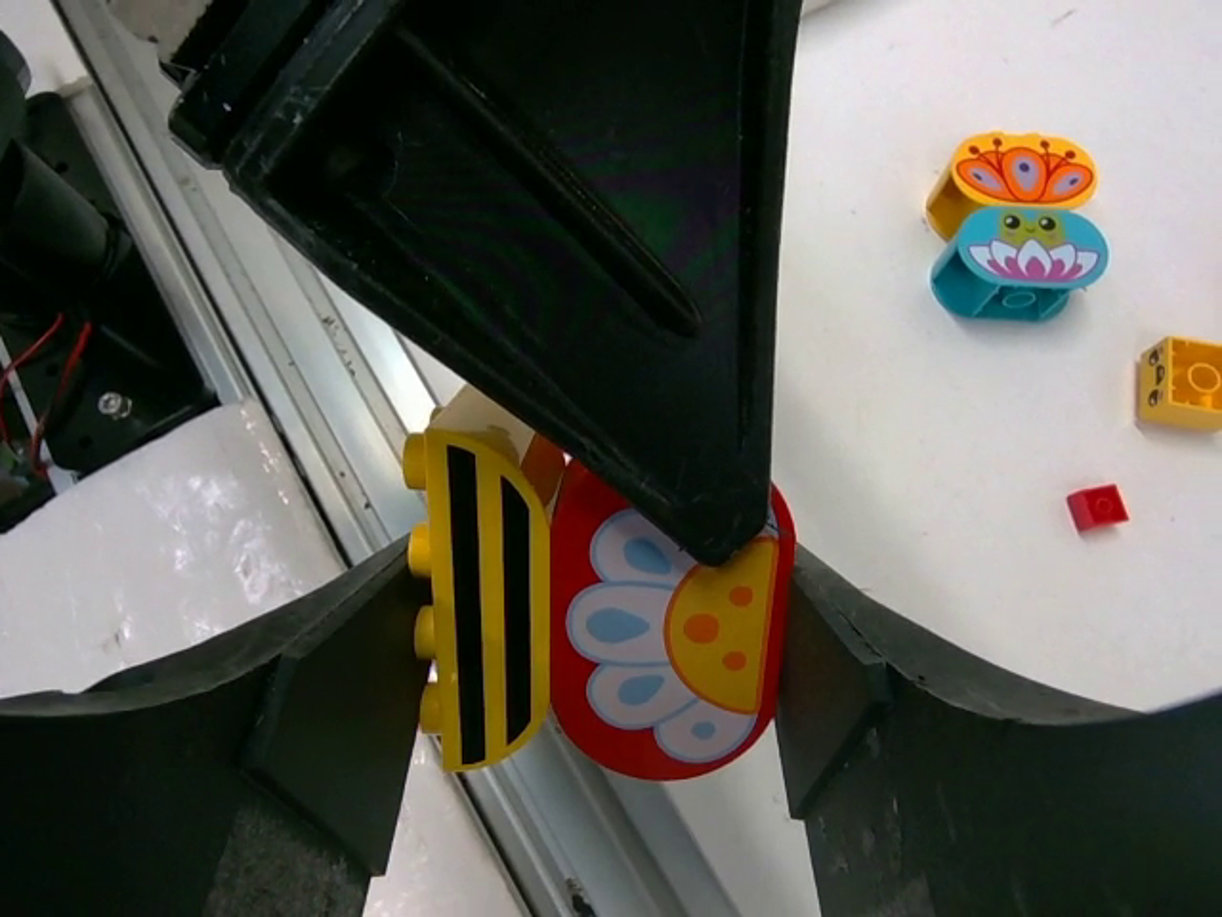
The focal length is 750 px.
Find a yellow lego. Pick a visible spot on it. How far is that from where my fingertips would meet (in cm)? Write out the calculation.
Where the fingertips would meet: at (598, 549), depth ~ 14.9 cm
Yellow lego: at (1177, 371), depth ~ 31.3 cm
Ahead = object depth - fingertip depth = 31.3 - 14.9 = 16.4 cm
Right of the fingertips ~ 23.8 cm
Down from the fingertips ~ -5.4 cm
Straight-line distance = sqrt(ahead**2 + right**2 + down**2) = sqrt(16.4**2 + 23.8**2 + (-5.4)**2) = 29.4 cm
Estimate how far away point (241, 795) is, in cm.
7.2
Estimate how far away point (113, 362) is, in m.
0.332
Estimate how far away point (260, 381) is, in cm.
34.3
